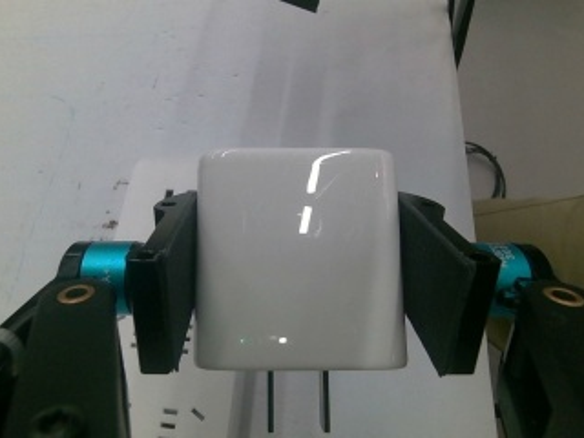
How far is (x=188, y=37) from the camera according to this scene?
13.55 inches

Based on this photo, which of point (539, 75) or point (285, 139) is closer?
point (285, 139)

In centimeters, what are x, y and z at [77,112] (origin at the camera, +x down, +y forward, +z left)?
(-8.9, 31.6, 17.9)

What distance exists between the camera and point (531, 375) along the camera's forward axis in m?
0.071

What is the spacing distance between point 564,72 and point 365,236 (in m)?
1.345

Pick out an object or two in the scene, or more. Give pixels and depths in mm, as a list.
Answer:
- white charger (298, 260): 92 mm

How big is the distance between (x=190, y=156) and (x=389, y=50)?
0.588 ft

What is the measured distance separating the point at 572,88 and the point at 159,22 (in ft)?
3.858

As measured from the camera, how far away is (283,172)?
96 millimetres

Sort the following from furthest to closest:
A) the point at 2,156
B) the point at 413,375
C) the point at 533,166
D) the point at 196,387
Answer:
the point at 533,166 > the point at 2,156 > the point at 413,375 > the point at 196,387

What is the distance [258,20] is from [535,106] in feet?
3.359

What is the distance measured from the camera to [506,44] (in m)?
1.203

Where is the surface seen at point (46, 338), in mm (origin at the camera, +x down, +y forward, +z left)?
(18, 57, 37)

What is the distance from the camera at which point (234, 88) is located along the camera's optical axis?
0.316 m

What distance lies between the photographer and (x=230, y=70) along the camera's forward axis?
32.5 centimetres

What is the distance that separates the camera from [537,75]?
1.149m

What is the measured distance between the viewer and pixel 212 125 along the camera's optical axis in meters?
0.302

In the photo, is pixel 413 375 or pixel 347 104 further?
pixel 347 104
